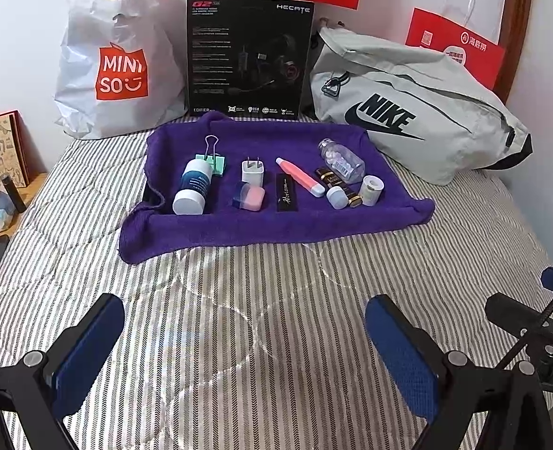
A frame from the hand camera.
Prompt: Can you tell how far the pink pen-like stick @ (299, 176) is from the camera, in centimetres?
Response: It's roughly 38.9 centimetres from the lens.

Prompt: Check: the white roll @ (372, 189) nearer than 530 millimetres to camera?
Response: yes

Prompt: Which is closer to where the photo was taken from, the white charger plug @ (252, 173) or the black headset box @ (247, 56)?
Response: That would be the white charger plug.

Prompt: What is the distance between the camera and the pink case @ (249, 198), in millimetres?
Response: 340 millimetres.

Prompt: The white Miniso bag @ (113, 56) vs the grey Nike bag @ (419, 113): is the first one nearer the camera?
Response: yes

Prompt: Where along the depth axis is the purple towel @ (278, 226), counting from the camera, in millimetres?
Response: The purple towel @ (278, 226) sits about 309 millimetres away.

